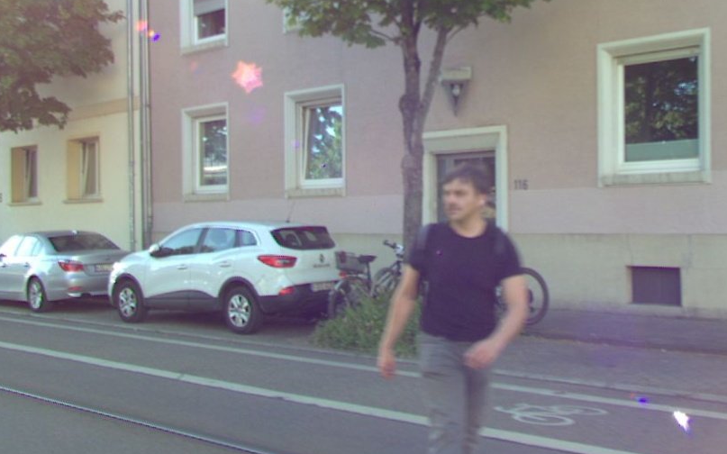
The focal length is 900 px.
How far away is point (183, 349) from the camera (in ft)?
40.0

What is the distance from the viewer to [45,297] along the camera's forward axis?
16.3 metres

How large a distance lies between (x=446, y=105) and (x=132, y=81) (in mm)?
9036

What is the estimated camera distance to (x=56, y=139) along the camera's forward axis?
76.4 ft

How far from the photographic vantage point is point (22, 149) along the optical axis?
24592 mm

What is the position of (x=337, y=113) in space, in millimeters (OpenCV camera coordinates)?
(-499, -2104, 17218)

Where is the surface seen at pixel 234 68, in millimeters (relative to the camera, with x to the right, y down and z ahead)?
(-2634, -3159, 18505)

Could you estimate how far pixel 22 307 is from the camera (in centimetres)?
1682

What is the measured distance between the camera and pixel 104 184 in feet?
71.0

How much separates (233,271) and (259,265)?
435 millimetres

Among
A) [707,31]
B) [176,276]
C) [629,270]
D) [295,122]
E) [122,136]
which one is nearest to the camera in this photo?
[707,31]

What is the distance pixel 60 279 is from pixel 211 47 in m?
6.10

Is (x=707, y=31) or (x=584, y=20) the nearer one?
(x=707, y=31)

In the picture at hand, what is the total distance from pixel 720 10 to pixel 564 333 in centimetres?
459

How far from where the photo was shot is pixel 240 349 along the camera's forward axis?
12.2m

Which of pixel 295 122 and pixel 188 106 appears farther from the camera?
pixel 188 106

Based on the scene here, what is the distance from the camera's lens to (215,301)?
13.0m

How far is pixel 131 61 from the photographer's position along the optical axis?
67.9 feet

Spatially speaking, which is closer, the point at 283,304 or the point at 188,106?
the point at 283,304

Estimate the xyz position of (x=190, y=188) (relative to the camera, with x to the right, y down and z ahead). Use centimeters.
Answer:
(-378, -82, 1974)

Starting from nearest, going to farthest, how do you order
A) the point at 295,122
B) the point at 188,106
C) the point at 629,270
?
the point at 629,270 → the point at 295,122 → the point at 188,106

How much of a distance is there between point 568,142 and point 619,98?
37.1 inches

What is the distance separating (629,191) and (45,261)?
1041cm
